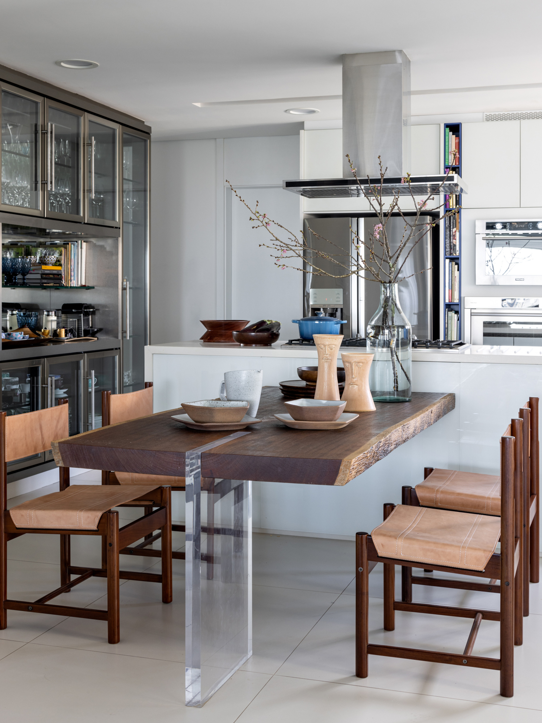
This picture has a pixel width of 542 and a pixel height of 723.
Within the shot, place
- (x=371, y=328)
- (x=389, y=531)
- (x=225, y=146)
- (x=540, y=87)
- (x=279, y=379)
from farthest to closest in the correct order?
(x=225, y=146)
(x=540, y=87)
(x=279, y=379)
(x=371, y=328)
(x=389, y=531)

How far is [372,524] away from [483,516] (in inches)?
48.5

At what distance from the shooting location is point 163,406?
12.3 feet

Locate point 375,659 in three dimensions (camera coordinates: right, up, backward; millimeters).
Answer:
(313, -895, -2336)

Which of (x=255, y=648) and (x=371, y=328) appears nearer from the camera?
(x=255, y=648)

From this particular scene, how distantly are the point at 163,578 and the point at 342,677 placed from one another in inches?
32.3

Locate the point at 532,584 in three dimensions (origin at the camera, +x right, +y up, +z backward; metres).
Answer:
(1.00, -0.85, -2.98)

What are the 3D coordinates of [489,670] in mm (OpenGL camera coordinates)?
(631, -892, -2250)

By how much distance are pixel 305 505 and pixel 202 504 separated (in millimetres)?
1630

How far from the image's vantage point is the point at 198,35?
3.80 metres

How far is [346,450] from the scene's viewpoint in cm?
197

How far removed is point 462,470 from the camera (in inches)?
135

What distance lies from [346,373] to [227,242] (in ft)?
12.8

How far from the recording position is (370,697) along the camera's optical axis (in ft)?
6.82

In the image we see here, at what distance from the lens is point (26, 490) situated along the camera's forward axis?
4.50 metres

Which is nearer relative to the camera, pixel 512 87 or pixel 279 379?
pixel 279 379

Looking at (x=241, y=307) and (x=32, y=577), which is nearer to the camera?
(x=32, y=577)

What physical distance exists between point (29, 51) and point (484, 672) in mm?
3584

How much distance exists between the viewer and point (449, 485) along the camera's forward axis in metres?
2.68

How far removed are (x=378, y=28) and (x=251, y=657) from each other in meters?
2.88

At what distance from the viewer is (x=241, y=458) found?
191cm

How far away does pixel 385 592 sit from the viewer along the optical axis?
2.47m

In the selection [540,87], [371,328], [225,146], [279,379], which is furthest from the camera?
[225,146]
